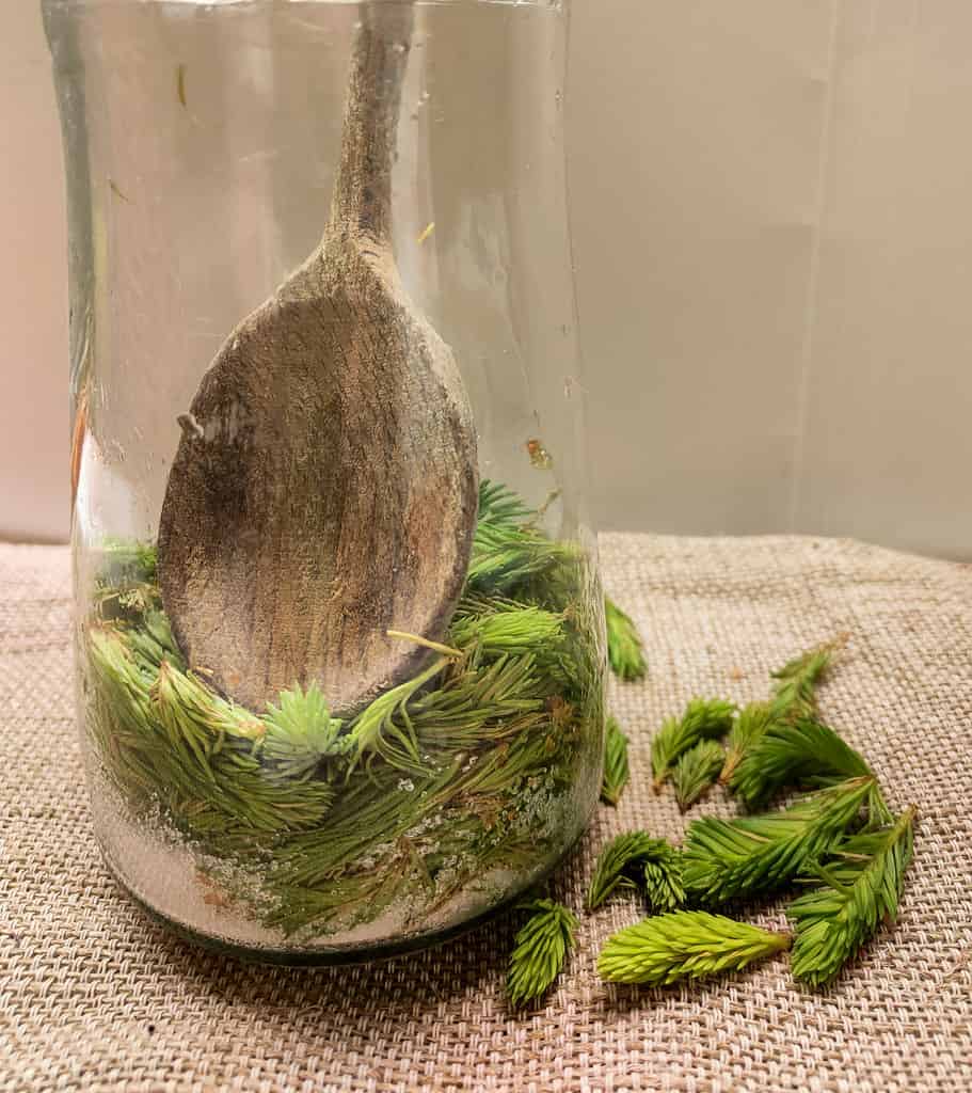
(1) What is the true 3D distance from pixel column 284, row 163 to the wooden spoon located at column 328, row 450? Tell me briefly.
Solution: Roughly 0.056 meters.
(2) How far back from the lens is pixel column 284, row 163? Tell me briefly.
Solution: Approximately 0.319 meters.
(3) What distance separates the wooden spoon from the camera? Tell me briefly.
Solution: Roughly 0.316 meters from the viewpoint.
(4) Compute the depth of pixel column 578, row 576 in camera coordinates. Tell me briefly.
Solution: Roughly 0.348 meters from the viewpoint.
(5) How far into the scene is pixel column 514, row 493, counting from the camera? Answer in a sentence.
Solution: It's 0.353 meters away.
